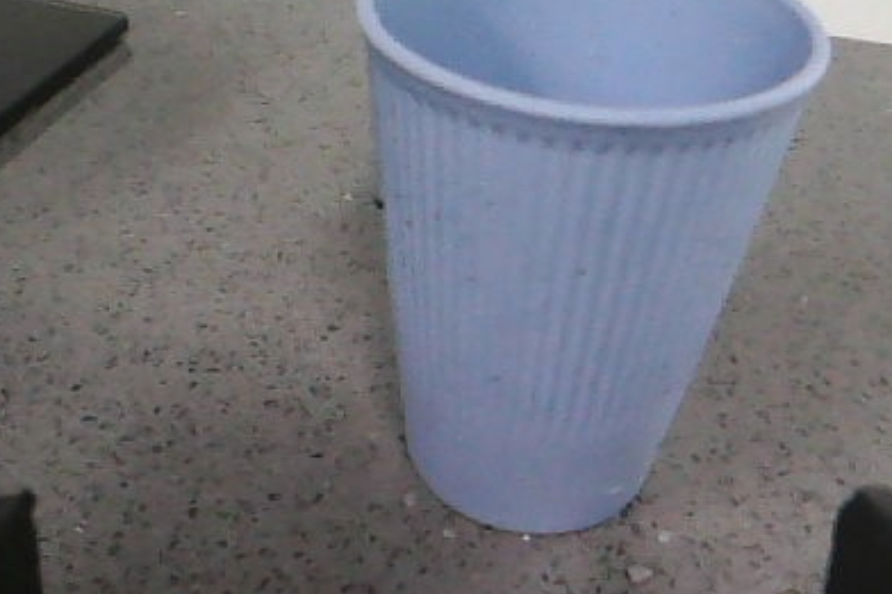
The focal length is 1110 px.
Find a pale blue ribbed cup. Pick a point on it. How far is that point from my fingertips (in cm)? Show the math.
Where the fingertips would meet: at (459, 572), depth ≈ 11.7 cm
Pale blue ribbed cup: at (638, 60), depth ≈ 22.4 cm
Ahead = object depth − fingertip depth = 22.4 − 11.7 = 10.7 cm
Right of the fingertips ≈ 3.7 cm
Down from the fingertips ≈ -7.4 cm
Straight-line distance = √(ahead² + right² + down²) = √(10.7² + 3.7² + (-7.4)²) = 13.5 cm
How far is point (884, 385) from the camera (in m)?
0.29
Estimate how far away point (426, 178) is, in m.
0.18
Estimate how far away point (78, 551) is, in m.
0.23
